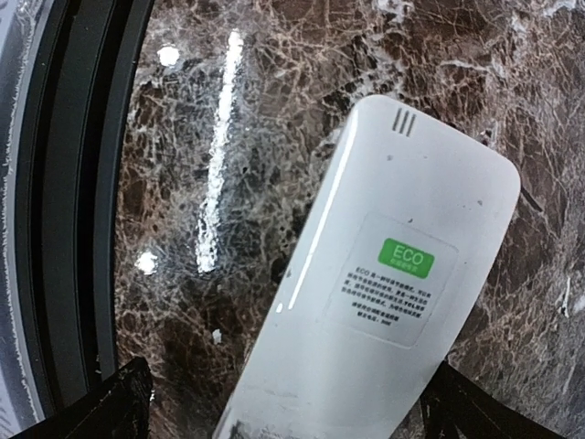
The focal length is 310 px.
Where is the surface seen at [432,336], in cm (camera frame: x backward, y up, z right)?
(-7.8, -3.3, 4.2)

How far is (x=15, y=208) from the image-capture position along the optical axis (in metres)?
0.10

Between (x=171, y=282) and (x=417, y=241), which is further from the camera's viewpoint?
(x=171, y=282)

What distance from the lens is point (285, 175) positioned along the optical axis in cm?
9.4

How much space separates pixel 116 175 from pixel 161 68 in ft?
0.13

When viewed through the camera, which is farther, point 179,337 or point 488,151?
point 179,337

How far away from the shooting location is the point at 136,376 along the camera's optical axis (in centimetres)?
8.4

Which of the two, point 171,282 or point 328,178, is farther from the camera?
point 171,282

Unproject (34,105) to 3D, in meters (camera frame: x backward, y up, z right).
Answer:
(-0.096, 0.048, -0.105)

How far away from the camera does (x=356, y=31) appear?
0.09 metres

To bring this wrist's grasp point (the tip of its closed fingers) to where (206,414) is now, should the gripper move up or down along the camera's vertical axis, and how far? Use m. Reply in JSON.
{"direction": "down", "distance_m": 0.025}

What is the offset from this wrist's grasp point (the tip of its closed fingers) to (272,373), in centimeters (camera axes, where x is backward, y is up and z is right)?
(1.1, 0.8, -0.4)

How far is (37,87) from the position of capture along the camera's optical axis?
0.10 meters

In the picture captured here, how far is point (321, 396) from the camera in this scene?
0.270ft

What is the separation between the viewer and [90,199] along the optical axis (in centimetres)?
10.0

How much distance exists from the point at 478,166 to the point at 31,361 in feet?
0.67

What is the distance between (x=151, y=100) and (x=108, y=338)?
0.09m

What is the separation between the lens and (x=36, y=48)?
0.304 feet

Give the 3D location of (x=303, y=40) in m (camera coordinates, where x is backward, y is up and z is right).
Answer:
(-0.088, 0.057, 0.006)

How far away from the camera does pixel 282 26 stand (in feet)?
0.29

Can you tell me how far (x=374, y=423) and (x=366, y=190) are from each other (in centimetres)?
7.3

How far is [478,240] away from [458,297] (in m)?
0.02

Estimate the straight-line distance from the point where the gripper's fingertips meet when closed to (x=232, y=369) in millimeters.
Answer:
20

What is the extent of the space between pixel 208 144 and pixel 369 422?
0.10 meters

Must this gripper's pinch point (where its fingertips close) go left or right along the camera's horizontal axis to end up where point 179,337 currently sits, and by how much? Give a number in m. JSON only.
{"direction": "left", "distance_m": 0.038}
